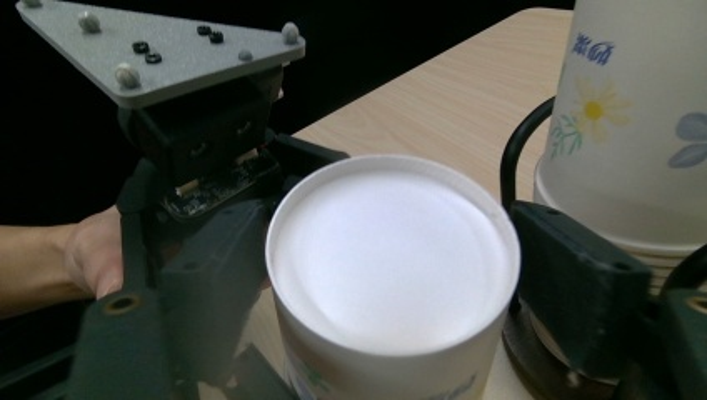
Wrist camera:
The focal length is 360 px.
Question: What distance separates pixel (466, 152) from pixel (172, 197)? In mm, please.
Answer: Somewhere around 282 mm.

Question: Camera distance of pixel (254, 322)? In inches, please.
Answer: 10.9 in, roughly.

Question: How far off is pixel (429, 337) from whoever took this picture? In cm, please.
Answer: 6.5 cm or so.

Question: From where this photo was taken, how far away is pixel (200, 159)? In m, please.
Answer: It's 0.135 m away.

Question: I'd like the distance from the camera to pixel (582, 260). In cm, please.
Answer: It's roughly 6.8 cm from the lens.

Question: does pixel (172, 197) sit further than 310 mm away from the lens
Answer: no

